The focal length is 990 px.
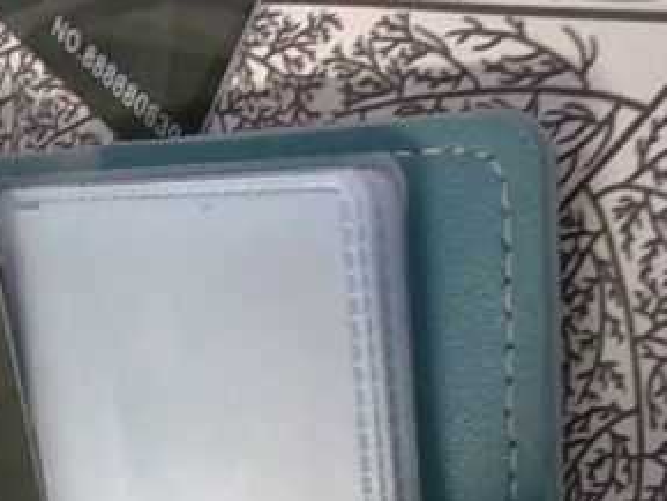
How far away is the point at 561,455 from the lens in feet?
0.295

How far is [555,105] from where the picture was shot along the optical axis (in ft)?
0.293

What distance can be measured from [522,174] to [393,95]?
20 mm

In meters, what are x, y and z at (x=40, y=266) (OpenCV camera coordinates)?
(-0.033, 0.002, 0.117)

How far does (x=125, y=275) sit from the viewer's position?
0.354 feet

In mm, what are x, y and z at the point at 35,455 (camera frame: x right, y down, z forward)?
(-36, 25, 123)

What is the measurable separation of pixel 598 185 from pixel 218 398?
4.3 centimetres

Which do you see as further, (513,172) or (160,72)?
(160,72)

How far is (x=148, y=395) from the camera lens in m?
0.108

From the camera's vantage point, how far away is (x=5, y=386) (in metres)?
0.122

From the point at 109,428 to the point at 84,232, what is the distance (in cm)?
2.2

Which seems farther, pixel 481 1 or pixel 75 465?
pixel 75 465

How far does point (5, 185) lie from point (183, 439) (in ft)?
0.136

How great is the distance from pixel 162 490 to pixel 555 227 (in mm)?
52

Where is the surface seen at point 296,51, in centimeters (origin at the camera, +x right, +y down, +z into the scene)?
(-0.4, -2.1, 10.8)

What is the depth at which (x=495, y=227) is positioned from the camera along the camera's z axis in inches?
3.41

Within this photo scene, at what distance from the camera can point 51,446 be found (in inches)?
4.70

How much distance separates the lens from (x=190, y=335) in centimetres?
10.3

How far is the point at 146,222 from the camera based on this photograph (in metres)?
0.105

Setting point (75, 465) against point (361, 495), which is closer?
point (361, 495)

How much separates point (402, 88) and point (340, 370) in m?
0.029
